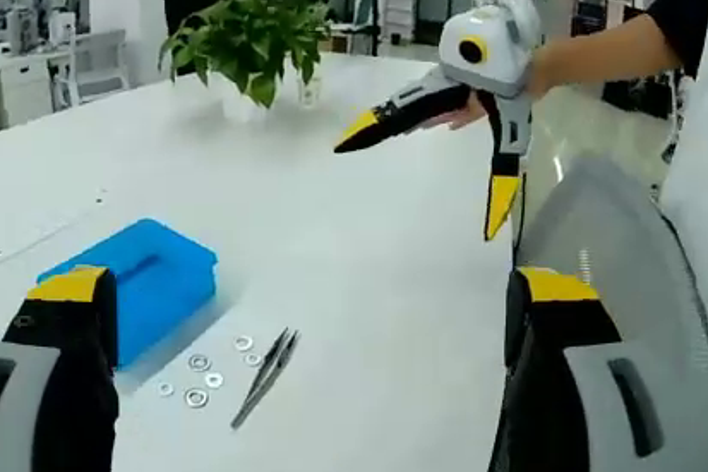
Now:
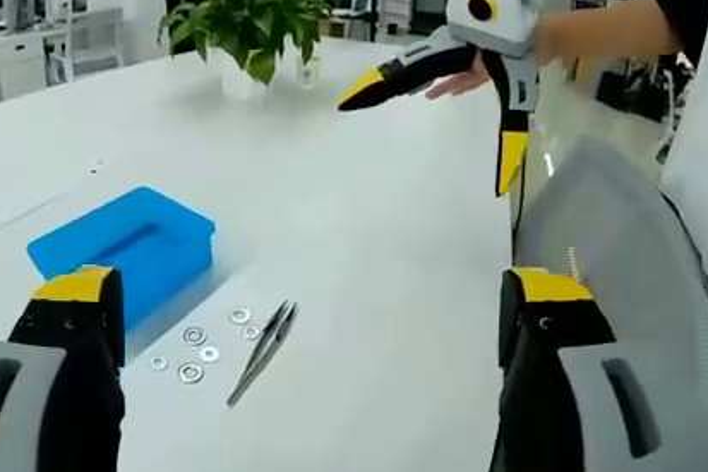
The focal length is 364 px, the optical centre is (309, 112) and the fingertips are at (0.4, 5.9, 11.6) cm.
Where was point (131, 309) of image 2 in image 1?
[137, 337]
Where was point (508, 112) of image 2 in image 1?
[498, 155]
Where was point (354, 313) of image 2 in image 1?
[352, 341]
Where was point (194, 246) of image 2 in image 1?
[197, 276]
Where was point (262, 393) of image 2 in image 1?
[265, 416]
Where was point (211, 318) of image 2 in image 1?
[215, 346]
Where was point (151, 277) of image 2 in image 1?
[156, 306]
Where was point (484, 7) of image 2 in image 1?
[474, 50]
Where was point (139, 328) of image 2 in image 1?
[146, 355]
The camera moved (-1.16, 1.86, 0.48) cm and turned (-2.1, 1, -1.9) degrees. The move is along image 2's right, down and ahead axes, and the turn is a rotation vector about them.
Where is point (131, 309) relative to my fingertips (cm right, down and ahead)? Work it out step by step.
In image 1: (137, 337)
Lens distortion: too large to triangulate
Estimated depth ≈ 24.8 cm
Right of the camera ≈ -15.1 cm
Down from the camera ≈ 16.7 cm
From the fingertips = (right, down, depth) − fingertips = (-15.1, 16.7, 24.8) − (0.4, 5.9, 11.6) = (-15.5, 10.8, 13.2) cm
If I closed now, would that point be between the fingertips? no
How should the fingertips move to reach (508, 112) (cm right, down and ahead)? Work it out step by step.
In image 1: (498, 155)
Lens distortion: too large to triangulate
Estimated depth ≈ 25.5 cm
Right of the camera ≈ 15.6 cm
Down from the camera ≈ 0.0 cm
From the fingertips = (right, down, depth) − fingertips = (15.6, 0.0, 25.5) − (0.4, 5.9, 11.6) = (15.2, -5.9, 13.9) cm
If I closed now, would that point be between the fingertips? no
